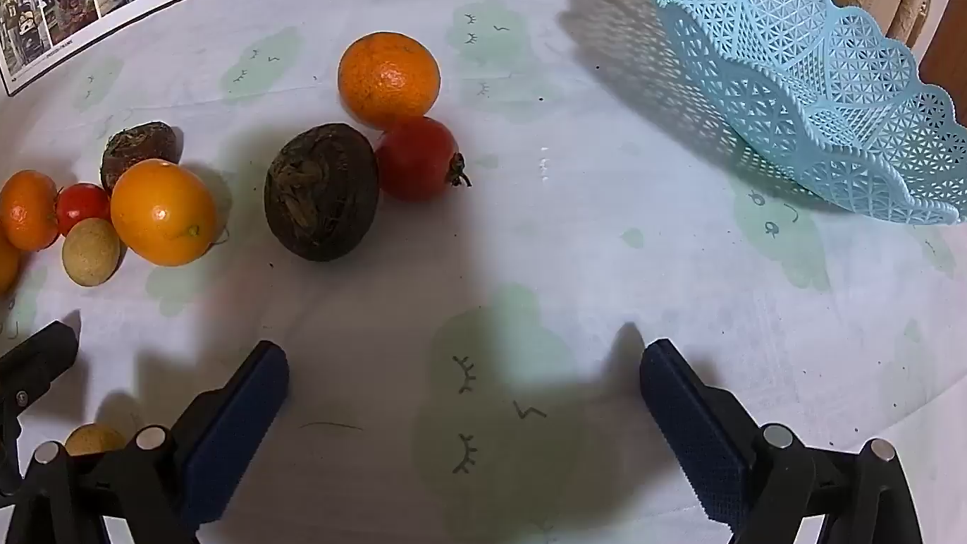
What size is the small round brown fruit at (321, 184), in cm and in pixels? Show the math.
Real span ≈ 4.1 cm
Endpoints: (321, 125), (321, 261)
Span in pixels = 261 - 125 = 136 px
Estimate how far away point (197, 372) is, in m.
0.110
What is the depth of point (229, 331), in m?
0.118
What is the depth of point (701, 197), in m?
0.146
